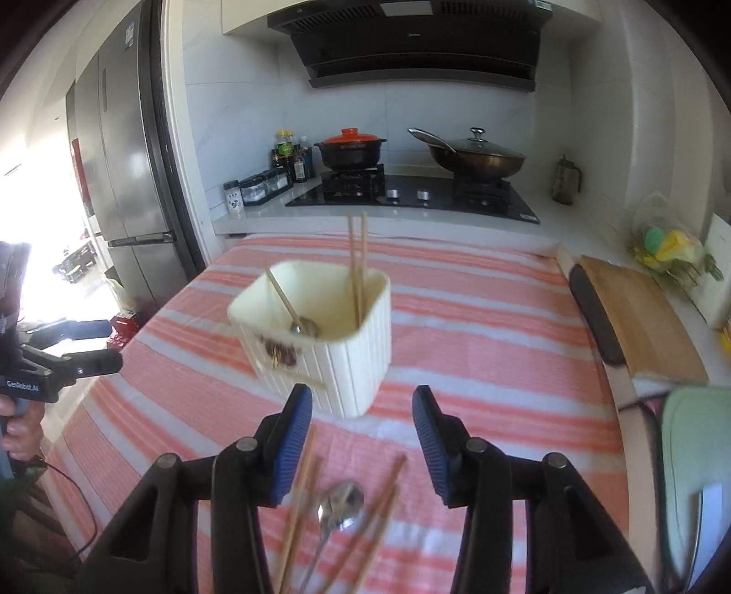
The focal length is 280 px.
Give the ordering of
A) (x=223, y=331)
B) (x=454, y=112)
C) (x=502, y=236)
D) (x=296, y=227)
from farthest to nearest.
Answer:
(x=454, y=112) > (x=296, y=227) > (x=502, y=236) > (x=223, y=331)

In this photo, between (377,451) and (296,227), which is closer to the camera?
(377,451)

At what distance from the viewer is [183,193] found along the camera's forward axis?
0.682 metres

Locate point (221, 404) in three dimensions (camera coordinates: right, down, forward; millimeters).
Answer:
(-185, 118, 329)

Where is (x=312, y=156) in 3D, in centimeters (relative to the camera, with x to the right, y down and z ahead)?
(-21.6, -71.6, 110.7)

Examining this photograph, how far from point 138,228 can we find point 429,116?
4.201 feet

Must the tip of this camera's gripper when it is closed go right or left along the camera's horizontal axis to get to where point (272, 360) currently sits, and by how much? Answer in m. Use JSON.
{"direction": "left", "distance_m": 0.094}

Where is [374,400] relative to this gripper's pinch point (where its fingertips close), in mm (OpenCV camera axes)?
(16, 64, 196)

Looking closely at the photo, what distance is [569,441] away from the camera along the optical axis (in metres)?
0.238

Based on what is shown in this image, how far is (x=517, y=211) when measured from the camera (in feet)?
2.178

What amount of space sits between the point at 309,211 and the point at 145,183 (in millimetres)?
660

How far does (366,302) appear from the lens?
1.077ft

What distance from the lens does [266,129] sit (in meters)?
0.939

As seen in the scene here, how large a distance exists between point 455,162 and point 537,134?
51.9 centimetres

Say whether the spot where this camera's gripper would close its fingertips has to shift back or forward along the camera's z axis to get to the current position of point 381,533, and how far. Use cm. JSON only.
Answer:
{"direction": "forward", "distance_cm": 7.3}

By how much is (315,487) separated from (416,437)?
12.0 centimetres

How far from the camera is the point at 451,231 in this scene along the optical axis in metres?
0.613

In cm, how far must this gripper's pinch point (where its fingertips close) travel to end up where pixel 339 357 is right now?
11.5

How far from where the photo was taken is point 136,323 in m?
1.370

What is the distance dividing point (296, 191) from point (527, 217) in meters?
0.797

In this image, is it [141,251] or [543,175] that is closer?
[543,175]

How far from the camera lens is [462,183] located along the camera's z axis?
743 millimetres

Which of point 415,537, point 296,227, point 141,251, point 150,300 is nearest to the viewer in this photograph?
point 415,537

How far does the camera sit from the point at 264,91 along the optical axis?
2.752ft

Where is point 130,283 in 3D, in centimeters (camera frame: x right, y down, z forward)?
(-128.9, -18.2, 117.6)

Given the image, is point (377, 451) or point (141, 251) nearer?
point (377, 451)

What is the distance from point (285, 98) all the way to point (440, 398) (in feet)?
4.359
